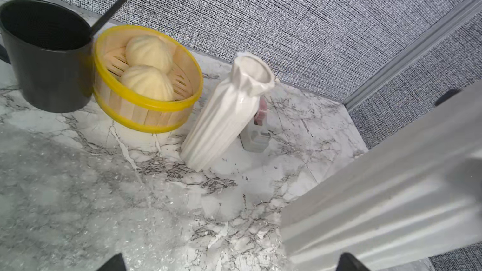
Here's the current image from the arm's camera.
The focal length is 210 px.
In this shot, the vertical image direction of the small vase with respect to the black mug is down.
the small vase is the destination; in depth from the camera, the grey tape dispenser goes closer
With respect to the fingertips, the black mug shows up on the left side of the frame.
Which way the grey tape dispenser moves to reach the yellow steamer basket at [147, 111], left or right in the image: left.
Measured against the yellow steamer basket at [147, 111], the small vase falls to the right in the image.
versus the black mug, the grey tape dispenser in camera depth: farther
